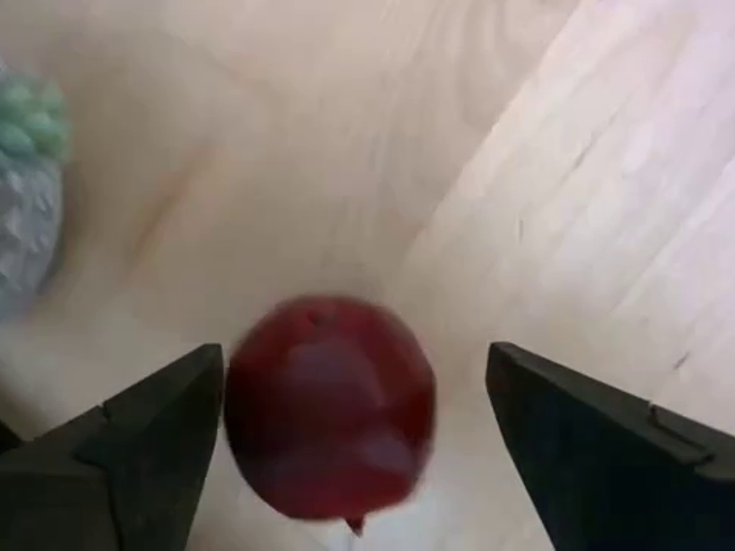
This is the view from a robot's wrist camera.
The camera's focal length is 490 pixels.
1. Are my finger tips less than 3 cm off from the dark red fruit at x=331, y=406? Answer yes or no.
Yes.
